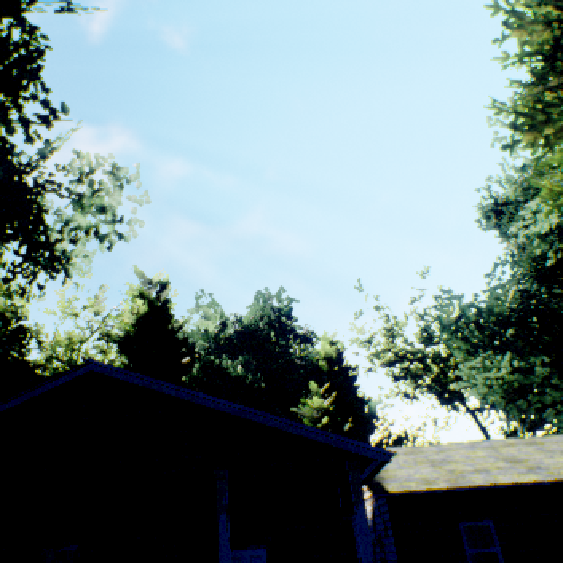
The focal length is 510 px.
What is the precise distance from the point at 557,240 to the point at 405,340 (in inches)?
1164

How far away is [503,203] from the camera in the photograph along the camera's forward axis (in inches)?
1549

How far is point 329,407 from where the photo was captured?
143ft

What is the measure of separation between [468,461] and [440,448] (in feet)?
8.58

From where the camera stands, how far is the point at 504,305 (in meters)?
31.6

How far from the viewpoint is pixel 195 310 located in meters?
69.4

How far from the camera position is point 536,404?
34854mm

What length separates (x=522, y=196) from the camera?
32945 millimetres

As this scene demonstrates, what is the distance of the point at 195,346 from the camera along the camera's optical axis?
67.0m

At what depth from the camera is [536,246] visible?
30.6m

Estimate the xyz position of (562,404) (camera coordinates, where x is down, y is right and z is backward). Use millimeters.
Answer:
(7965, 17989, -35108)

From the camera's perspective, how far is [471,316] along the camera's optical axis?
34.9 metres

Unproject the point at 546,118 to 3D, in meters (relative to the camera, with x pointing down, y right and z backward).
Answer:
(-2.94, 4.72, -9.66)

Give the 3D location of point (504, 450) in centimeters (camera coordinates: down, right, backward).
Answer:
(643, 837, -2040)
